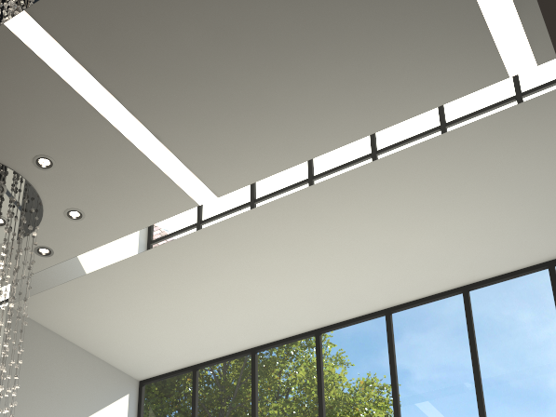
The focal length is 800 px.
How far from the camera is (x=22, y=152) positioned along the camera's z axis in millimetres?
6799

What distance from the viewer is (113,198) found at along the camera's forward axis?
7306 mm

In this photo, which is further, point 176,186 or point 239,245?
point 239,245

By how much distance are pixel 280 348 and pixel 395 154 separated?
334 centimetres

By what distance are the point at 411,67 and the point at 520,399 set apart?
11.2 feet

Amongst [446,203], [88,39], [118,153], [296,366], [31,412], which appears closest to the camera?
[88,39]

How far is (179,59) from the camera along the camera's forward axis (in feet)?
20.0

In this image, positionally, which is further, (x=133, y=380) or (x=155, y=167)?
(x=133, y=380)

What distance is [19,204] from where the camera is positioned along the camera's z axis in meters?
7.11

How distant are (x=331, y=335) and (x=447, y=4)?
4.34m

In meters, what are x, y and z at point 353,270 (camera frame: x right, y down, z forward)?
(0.77, 0.63, 8.33)

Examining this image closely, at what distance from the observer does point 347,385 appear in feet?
28.5

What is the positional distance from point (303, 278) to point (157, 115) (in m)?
2.66

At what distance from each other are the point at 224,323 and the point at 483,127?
148 inches

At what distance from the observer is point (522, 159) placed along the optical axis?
23.2ft

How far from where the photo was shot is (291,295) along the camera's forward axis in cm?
868

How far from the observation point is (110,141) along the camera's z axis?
6.74 meters

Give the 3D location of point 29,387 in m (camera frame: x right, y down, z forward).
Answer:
(-2.73, 1.92, 8.50)

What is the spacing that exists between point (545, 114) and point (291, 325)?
3.75 meters

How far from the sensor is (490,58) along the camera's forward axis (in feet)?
20.4

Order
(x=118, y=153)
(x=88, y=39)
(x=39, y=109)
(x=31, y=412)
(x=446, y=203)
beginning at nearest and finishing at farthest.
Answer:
(x=88, y=39) < (x=39, y=109) < (x=118, y=153) < (x=446, y=203) < (x=31, y=412)

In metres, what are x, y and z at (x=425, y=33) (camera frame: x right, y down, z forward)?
(1.00, -1.15, 6.02)

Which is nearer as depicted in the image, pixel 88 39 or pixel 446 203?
pixel 88 39
